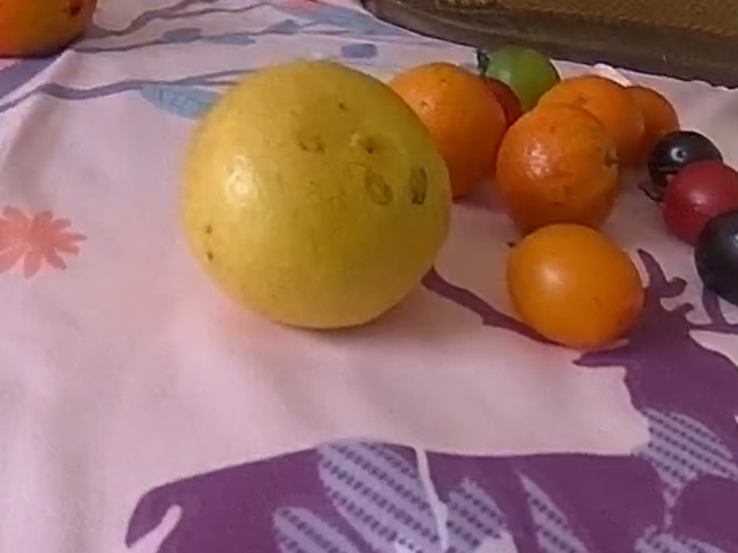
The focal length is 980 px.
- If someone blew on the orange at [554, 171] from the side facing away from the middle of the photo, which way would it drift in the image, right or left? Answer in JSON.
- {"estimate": "left"}
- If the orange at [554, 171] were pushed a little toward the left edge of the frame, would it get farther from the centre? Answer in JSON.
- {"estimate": "no"}
